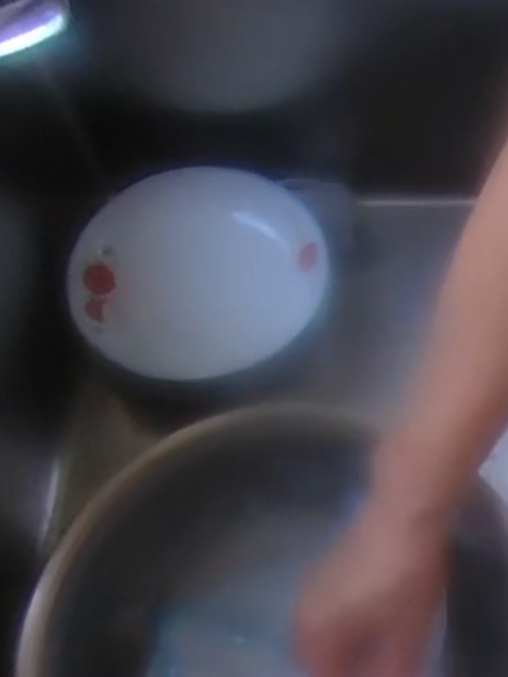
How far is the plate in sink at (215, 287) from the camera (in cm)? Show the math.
Opposite edges: (66, 274), (331, 274)
Real span ≈ 18.2 cm
Apparent span = 331 − 66 = 265 px
Focal length ≈ 780 px
Depth = focal length × real span ÷ apparent span = 780 × 18.2 ÷ 265 = 53.6 cm
